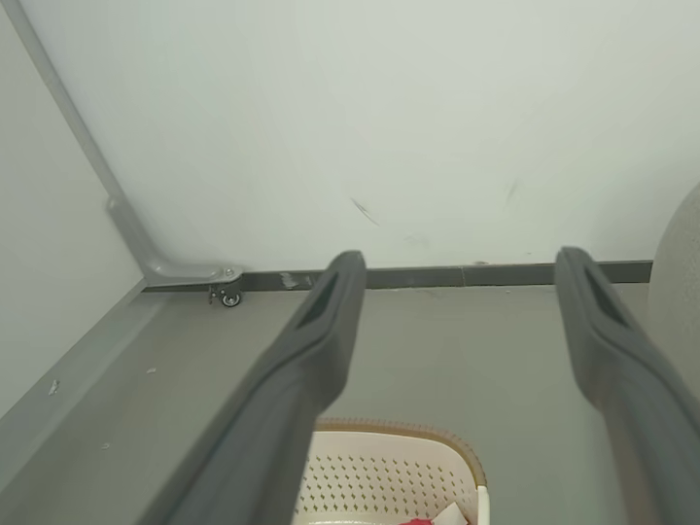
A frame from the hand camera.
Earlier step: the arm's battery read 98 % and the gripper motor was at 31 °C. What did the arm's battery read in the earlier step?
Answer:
The arm's battery read 98 %.
Say whether the spot at [419, 304] is located less than 2000mm from the camera that shot this.
Answer:
yep
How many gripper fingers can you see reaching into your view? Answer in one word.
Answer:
Two
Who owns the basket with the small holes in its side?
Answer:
Can't tell from the photo.
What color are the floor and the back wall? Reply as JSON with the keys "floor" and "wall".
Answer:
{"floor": "gray", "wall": "white"}
